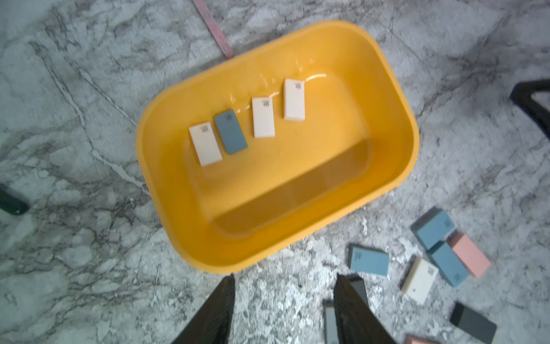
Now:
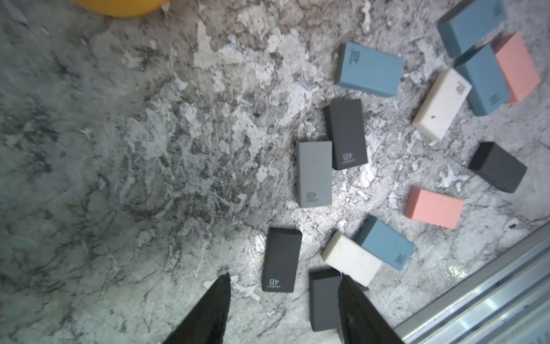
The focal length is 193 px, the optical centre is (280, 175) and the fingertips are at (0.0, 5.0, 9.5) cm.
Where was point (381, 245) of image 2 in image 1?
out of view
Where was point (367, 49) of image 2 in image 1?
[366, 250]
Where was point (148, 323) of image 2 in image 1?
out of view
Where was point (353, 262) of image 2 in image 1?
out of view
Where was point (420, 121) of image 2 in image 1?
[405, 291]
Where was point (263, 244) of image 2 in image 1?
out of view
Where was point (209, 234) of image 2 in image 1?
out of view
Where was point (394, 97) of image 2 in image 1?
[386, 275]
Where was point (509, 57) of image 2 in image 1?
[462, 249]
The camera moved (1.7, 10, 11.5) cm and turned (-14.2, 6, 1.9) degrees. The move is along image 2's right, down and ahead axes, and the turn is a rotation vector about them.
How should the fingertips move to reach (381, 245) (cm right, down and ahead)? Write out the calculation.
Same point in image 1: out of view, so can't triangulate
Depth by eye ≈ 15.3 cm
Right of the camera ≈ 8.0 cm
Down from the camera ≈ 5.2 cm
From the fingertips = (right, down, depth) - fingertips = (8.0, 5.2, 15.3) - (0.0, 5.0, 9.5) = (8.0, 0.2, 5.8) cm
If I closed now, would that point be between the fingertips? no
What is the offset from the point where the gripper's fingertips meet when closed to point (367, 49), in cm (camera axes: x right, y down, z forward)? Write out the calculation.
Same point in image 1: (366, 250)
Lens distortion: small, but non-square pixels can throw off triangulation
Depth by eye ≈ 12.9 cm
Right of the camera ≈ 5.8 cm
Down from the camera ≈ -7.9 cm
From the fingertips = (right, down, depth) - fingertips = (5.8, -7.9, 12.9) - (0.0, 5.0, 9.5) = (5.8, -12.9, 3.4) cm
If I closed now, would that point be between the fingertips? no
